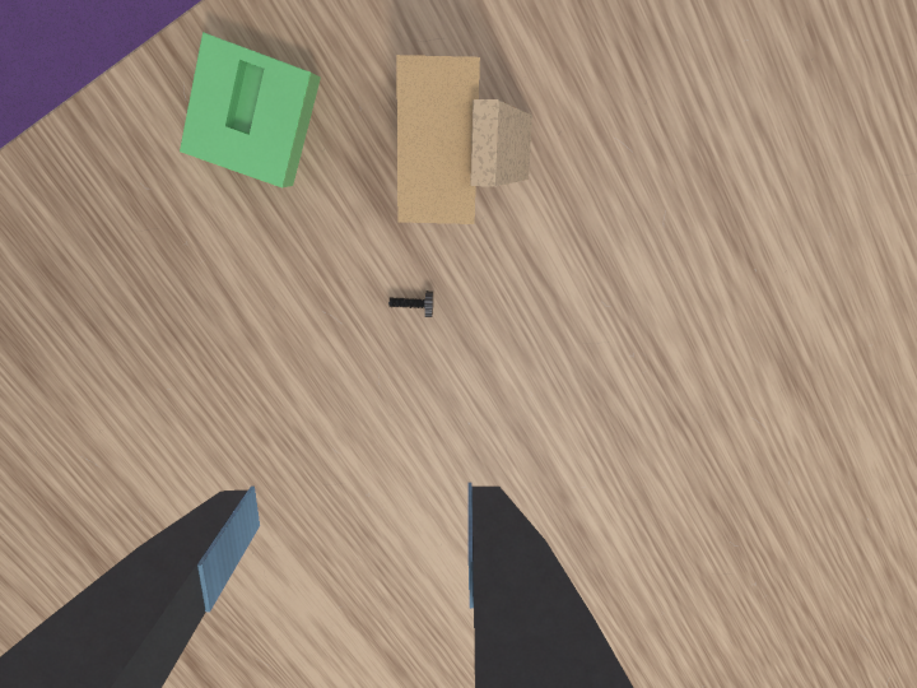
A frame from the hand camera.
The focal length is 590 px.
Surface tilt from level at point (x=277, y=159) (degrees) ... 0°
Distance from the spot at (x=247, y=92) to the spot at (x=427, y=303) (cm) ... 18 centimetres
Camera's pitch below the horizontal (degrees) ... 72°
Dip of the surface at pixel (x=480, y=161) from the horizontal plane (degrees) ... 14°
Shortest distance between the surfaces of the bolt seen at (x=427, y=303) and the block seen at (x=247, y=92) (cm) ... 10 centimetres
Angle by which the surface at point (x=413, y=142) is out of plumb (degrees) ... 90°
